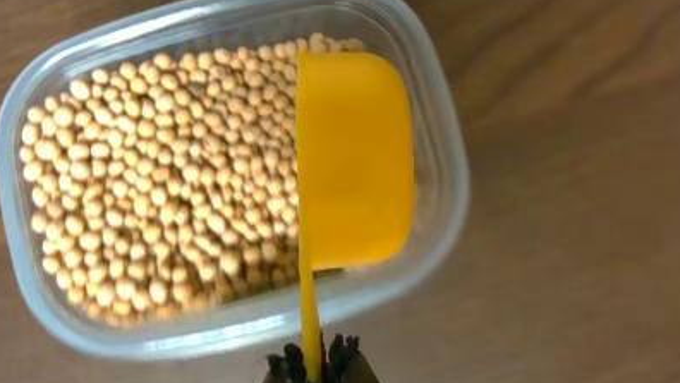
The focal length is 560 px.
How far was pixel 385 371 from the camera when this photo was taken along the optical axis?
25.1 centimetres

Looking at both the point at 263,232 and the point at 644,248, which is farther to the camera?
the point at 644,248

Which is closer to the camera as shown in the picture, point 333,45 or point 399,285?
point 399,285

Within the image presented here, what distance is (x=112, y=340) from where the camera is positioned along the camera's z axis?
182 millimetres

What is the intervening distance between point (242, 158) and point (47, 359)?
141 millimetres

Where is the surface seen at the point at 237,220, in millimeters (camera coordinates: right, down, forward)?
(-39, 11, 211)

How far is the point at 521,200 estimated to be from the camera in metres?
0.261

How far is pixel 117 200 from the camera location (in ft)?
0.645

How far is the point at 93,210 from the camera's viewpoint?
0.192 m

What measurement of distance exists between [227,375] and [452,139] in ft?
0.483

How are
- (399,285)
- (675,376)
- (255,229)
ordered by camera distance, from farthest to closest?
1. (675,376)
2. (255,229)
3. (399,285)

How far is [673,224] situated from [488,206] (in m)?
0.082

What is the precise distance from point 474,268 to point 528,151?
60 mm

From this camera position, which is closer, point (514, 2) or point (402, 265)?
point (402, 265)

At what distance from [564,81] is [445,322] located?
0.410 ft

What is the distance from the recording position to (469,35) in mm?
271

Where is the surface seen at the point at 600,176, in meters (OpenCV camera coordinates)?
(0.118, -0.007, 0.263)

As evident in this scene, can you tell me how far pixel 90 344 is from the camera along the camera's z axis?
182 mm

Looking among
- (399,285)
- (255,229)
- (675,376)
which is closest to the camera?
(399,285)

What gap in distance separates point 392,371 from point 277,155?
112mm

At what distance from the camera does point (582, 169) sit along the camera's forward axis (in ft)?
0.863

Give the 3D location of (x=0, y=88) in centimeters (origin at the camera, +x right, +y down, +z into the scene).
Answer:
(-16.9, -5.1, 26.6)

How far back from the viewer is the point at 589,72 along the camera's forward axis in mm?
269
